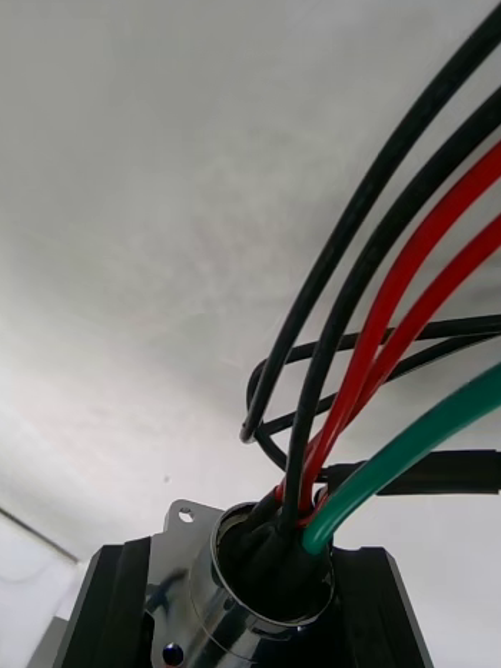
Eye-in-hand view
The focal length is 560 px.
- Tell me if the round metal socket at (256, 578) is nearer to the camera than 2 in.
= No
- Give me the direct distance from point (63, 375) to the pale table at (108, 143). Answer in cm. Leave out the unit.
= 8.9
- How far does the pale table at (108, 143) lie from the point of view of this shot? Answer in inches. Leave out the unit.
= 3.6
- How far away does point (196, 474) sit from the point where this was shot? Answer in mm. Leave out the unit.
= 173
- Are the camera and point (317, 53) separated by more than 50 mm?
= Yes
